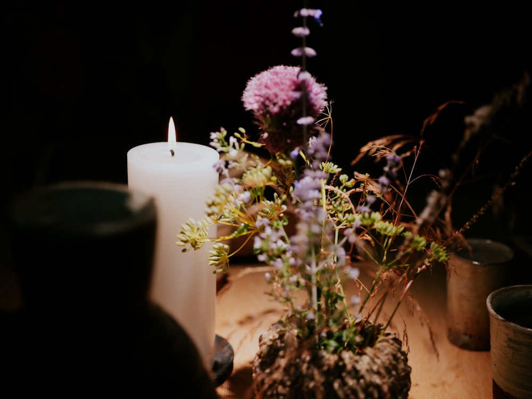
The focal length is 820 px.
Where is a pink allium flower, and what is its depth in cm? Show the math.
Location: (283, 105)
Edges: (281, 151), (284, 66)
Span in pixels = √((284 - 281)² + (151 - 66)²) = 85 px
True span ≈ 5.8 cm
Distance from the camera = focal length · true span / span in pixels = 820 · 5.8 / 85 = 56.0 cm
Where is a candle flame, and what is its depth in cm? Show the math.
Location: (172, 134)
Edges: (171, 116), (172, 148)
Span in pixels = √((172 - 171)² + (148 - 116)²) = 32 px
True span ≈ 2.4 cm
Distance from the camera = focal length · true span / span in pixels = 820 · 2.4 / 32 = 61.5 cm
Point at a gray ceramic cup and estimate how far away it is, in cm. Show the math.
Location: (474, 290)
Edges: (460, 347), (486, 239)
Span in pixels = √((486 - 460)² + (347 - 239)²) = 111 px
True span ≈ 9.6 cm
Distance from the camera = focal length · true span / span in pixels = 820 · 9.6 / 111 = 70.9 cm
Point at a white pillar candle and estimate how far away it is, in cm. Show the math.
Location: (176, 205)
Edges: (169, 120), (206, 365)
Span in pixels = √((206 - 169)² + (365 - 120)²) = 248 px
True span ≈ 18.9 cm
Distance from the camera = focal length · true span / span in pixels = 820 · 18.9 / 248 = 62.5 cm
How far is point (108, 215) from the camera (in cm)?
47.1
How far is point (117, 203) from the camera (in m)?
0.480
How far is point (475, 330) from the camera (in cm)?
71.4
